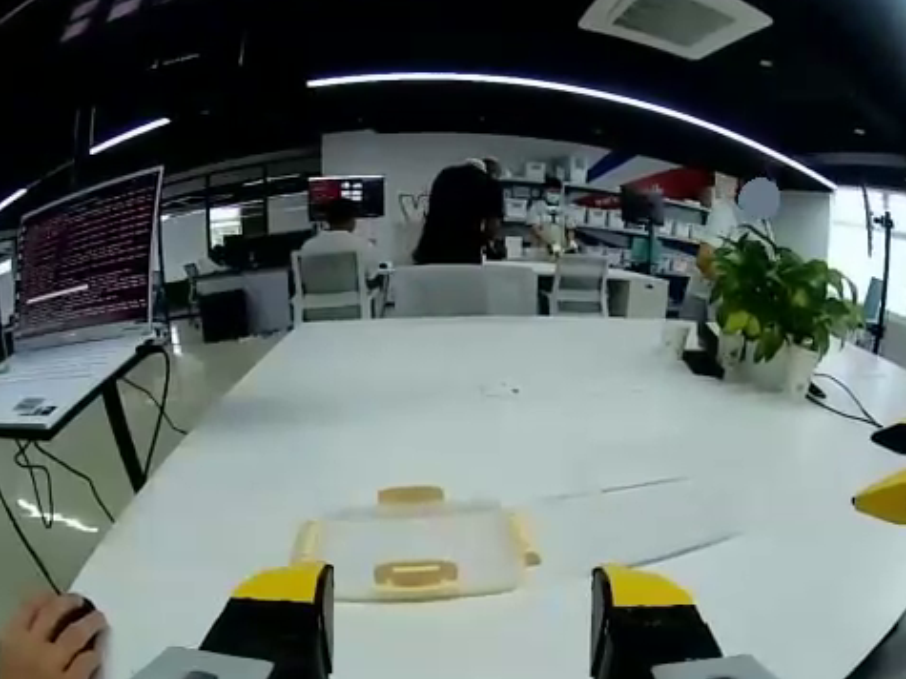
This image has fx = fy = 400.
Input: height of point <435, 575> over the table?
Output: roughly 27 mm
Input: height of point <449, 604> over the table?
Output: roughly 0 mm
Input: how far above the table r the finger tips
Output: roughly 160 mm
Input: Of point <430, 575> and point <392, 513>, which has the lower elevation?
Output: point <392, 513>
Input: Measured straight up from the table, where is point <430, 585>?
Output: roughly 18 mm
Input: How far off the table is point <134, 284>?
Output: roughly 227 mm
